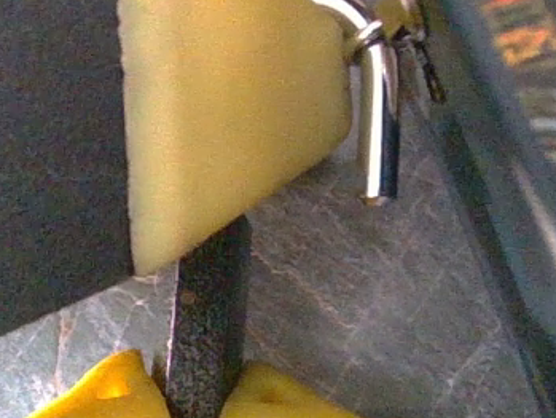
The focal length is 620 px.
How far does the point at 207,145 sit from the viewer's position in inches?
2.35

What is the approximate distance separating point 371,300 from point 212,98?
0.213 feet

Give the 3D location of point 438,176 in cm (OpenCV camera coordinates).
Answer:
(2.9, -0.6, 11.6)

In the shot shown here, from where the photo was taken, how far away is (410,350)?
0.365ft

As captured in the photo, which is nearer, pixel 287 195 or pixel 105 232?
pixel 105 232

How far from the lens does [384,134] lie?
8.1 centimetres

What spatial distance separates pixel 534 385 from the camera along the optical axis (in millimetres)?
100

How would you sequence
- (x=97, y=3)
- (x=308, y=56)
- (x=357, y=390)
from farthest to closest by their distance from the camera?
1. (x=357, y=390)
2. (x=308, y=56)
3. (x=97, y=3)

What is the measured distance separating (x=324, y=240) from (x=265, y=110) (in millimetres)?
55

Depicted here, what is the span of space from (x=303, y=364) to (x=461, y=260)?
0.033 metres

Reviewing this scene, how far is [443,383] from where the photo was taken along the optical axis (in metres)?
0.109

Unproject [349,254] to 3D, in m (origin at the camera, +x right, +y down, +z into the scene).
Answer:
(0.013, 0.008, 0.117)

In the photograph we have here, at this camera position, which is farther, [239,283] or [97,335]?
[97,335]

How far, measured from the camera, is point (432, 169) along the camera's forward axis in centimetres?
11.6

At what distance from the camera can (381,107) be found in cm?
8.1

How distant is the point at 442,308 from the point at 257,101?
0.203 ft

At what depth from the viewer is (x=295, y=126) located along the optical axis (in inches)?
2.81

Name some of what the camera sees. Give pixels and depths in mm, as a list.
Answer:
- padlock (376, 115): 81 mm
